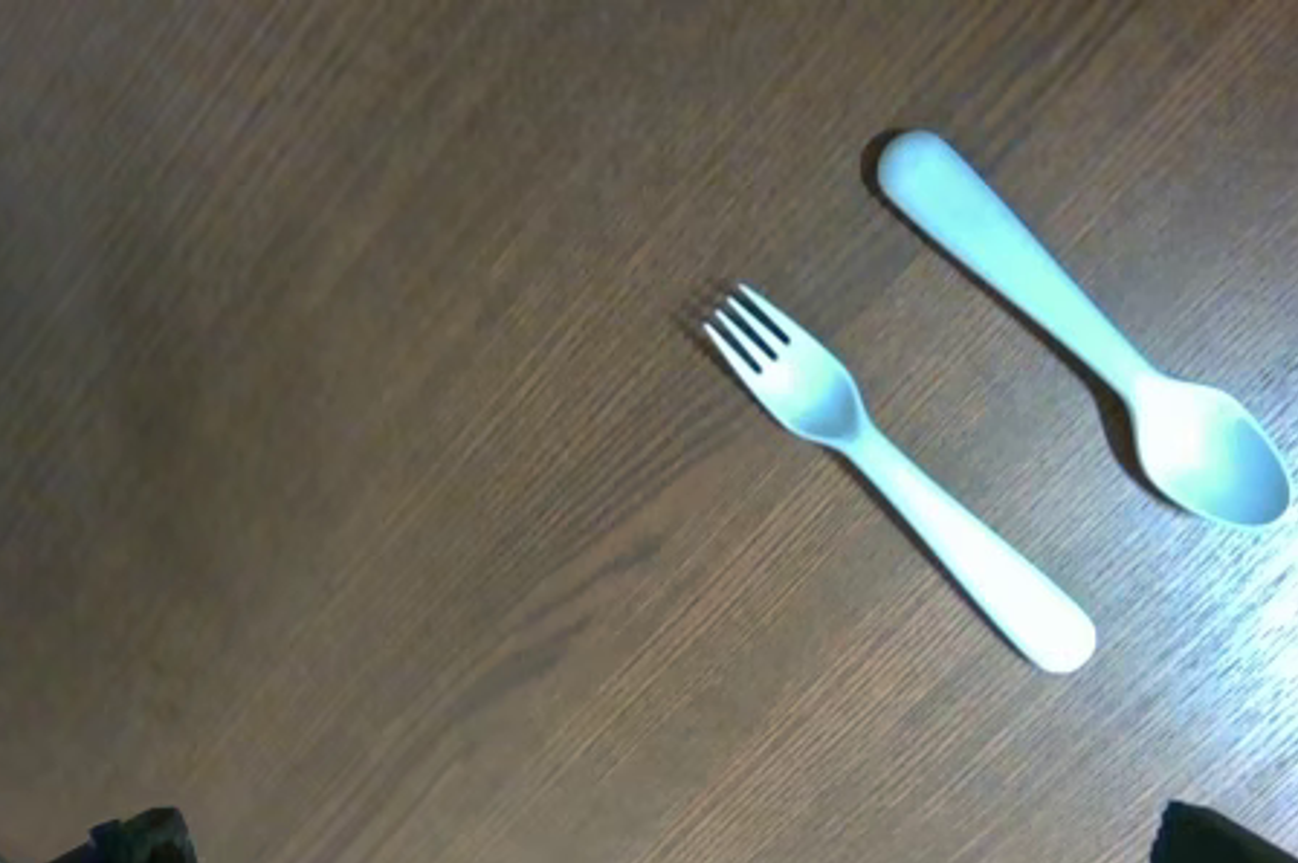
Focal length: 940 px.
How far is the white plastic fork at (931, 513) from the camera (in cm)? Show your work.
Real size: about 16.1 cm
Endpoints: (721, 304), (1082, 664)
Size in pixels = sqrt((1082 - 721)^2 + (664 - 304)^2) = 510 px
Depth = focal length * real size / size in pixels = 940 * 16.1 / 510 = 29.7 cm
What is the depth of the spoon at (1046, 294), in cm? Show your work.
Real size: about 16.1 cm
Endpoints: (893, 141), (1272, 520)
Size in pixels = sqrt((1272 - 893)^2 + (520 - 141)^2) = 536 px
Depth = focal length * real size / size in pixels = 940 * 16.1 / 536 = 28.2 cm
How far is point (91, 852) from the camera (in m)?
0.080
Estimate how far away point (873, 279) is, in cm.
29.0
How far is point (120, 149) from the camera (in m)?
0.304
